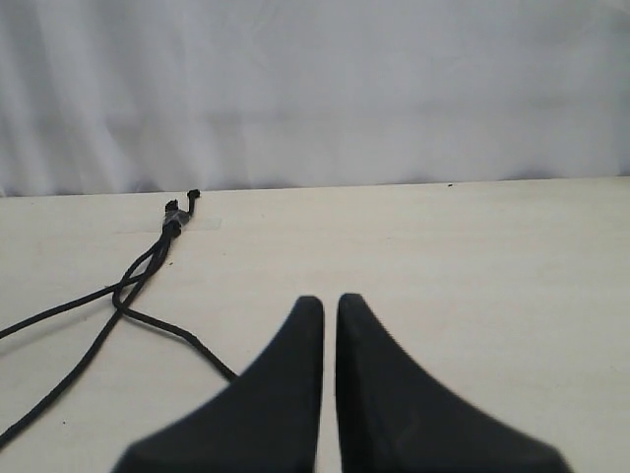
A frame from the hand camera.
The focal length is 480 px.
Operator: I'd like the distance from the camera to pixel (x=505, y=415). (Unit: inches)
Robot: about 14.0 inches
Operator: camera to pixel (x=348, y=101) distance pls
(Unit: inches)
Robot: about 27.3 inches
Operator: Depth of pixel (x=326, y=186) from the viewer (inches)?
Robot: about 29.7 inches
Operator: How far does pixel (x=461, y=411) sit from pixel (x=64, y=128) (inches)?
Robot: about 31.6 inches
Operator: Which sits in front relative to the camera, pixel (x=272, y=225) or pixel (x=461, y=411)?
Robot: pixel (x=461, y=411)
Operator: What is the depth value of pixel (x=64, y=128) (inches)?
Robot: about 29.3 inches
